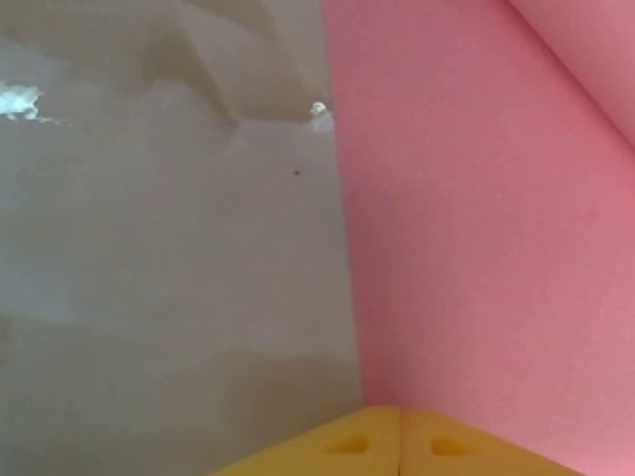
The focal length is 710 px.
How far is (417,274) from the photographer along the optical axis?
3.64 inches

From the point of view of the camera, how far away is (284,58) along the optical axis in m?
0.084

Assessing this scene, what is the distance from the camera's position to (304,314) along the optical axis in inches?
3.61

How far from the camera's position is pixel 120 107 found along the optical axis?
0.083 meters

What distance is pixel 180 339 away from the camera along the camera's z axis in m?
0.090

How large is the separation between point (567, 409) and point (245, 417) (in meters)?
0.045

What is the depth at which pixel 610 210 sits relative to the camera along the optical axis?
9.4 cm

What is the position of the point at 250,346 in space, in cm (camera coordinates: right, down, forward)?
(-0.8, 1.3, 9.2)

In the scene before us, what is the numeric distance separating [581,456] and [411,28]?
0.066 m

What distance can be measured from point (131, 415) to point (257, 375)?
0.016m

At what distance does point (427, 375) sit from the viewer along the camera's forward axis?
0.096m

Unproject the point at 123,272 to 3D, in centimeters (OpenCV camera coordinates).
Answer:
(-2.2, 0.4, 8.7)

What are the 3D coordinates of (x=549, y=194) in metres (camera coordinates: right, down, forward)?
(0.031, -0.006, 0.092)

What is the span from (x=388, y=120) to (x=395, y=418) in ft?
0.120

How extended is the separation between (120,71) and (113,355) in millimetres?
34

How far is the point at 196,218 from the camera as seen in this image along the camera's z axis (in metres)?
0.087

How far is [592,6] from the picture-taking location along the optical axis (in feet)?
0.264
